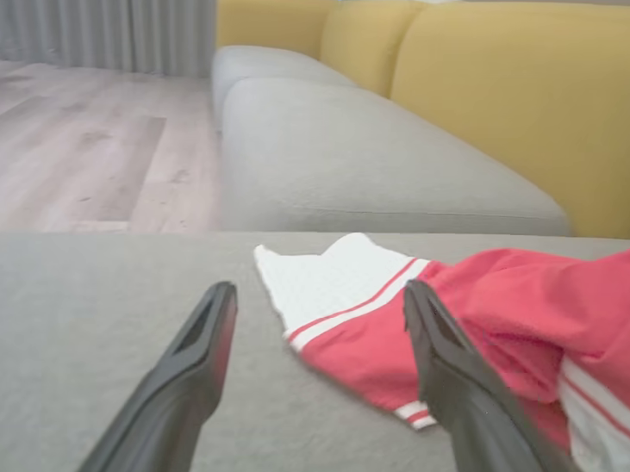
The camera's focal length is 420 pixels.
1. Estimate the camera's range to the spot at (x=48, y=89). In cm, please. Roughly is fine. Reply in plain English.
Looking through the camera, the spot at (x=48, y=89) is about 245 centimeters away.
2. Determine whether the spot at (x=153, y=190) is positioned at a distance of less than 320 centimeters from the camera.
yes
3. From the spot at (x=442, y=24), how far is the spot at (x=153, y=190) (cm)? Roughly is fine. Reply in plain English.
Between the spot at (x=442, y=24) and the spot at (x=153, y=190), the distance is 104 centimeters.
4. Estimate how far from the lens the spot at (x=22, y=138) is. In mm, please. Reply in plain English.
The spot at (x=22, y=138) appears at a camera distance of 1662 millimeters.
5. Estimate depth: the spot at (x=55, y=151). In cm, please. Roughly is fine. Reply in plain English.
The spot at (x=55, y=151) appears at a camera distance of 159 centimeters.
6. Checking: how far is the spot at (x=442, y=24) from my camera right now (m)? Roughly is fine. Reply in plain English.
Measured from the camera, the spot at (x=442, y=24) is 1.29 meters away.
